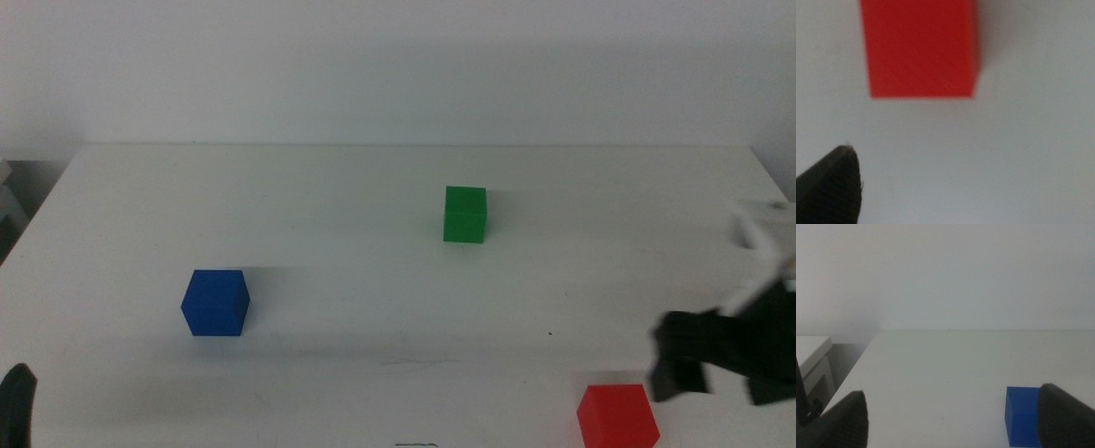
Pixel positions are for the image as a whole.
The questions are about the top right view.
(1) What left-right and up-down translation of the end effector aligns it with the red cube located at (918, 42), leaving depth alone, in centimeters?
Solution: left: 2.5 cm, then up: 2.0 cm
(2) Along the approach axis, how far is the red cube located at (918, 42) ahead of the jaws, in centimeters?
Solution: approx. 7.1 cm
